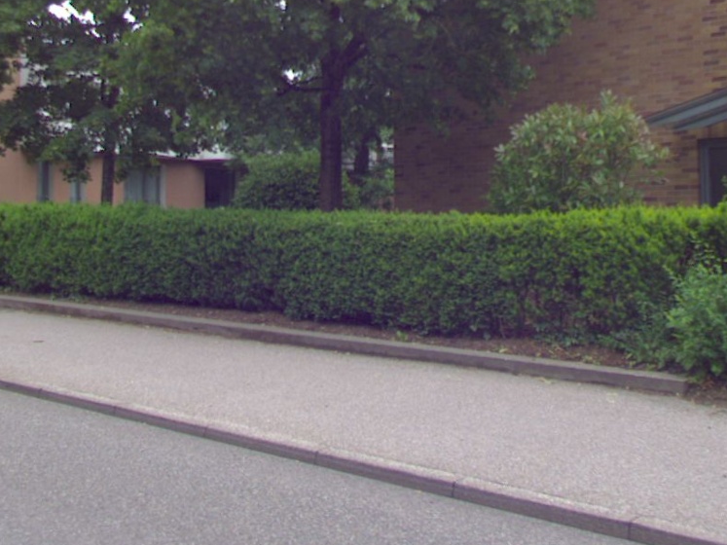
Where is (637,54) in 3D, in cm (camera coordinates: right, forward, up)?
(438, 1557, 339)

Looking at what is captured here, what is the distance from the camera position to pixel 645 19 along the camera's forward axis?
1549 centimetres

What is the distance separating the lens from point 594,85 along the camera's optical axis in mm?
16064

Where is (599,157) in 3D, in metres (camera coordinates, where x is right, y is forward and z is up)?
(2.42, 10.17, 1.17)

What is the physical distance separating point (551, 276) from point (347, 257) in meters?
2.31

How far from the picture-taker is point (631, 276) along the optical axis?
8.50 m

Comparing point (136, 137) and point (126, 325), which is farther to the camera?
point (136, 137)

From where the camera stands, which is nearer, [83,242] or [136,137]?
[83,242]

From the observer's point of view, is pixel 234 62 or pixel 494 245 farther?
pixel 234 62

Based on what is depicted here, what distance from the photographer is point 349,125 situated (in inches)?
634

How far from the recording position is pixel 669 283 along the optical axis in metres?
8.72

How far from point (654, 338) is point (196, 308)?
19.4 ft

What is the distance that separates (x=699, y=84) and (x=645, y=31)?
121cm

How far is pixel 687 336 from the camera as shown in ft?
29.4

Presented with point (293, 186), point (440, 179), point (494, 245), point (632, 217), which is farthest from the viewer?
point (293, 186)

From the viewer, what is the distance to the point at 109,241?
12605 mm

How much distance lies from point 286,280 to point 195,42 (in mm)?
2913

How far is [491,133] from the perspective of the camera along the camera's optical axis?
17.3 meters

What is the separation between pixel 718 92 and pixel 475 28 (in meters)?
3.91

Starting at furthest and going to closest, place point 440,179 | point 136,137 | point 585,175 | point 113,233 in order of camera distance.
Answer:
point 136,137
point 440,179
point 113,233
point 585,175

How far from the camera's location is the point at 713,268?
9.06 meters

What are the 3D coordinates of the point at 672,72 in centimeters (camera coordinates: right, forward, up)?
(479, 1526, 305)

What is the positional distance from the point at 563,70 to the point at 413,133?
2.77 meters
